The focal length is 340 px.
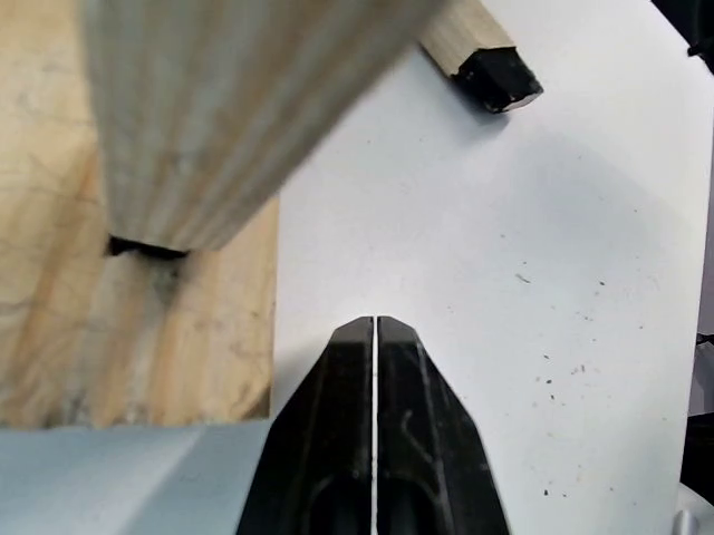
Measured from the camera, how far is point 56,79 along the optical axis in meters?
0.083

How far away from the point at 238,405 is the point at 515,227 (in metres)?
0.140

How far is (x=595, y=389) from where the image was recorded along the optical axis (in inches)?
5.85

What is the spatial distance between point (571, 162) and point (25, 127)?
0.230 metres

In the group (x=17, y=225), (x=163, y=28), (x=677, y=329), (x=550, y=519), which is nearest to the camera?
(x=163, y=28)

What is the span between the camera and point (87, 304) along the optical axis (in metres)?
0.073

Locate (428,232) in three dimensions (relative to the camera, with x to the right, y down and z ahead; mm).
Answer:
(25, -25, 139)

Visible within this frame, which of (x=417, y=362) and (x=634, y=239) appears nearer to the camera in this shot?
(x=417, y=362)

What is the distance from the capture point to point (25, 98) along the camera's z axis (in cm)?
7.9

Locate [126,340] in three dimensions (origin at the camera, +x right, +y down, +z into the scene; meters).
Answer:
(-0.052, 0.010, 0.073)

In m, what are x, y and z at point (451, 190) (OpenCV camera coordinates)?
(0.037, -0.046, 0.150)

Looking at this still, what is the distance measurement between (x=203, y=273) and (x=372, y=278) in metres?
0.058

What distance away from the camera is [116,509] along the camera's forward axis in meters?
0.079

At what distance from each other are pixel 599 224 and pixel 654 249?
47mm

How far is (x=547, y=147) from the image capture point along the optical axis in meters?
0.187

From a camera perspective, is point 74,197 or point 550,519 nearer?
point 74,197

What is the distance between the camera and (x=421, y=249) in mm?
135

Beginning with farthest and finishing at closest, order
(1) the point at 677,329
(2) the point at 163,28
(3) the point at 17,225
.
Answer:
(1) the point at 677,329 > (3) the point at 17,225 > (2) the point at 163,28

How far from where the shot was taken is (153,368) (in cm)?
7.4

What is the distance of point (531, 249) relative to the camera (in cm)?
15.8

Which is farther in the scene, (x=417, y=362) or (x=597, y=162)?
(x=597, y=162)

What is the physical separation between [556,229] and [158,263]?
0.563 ft
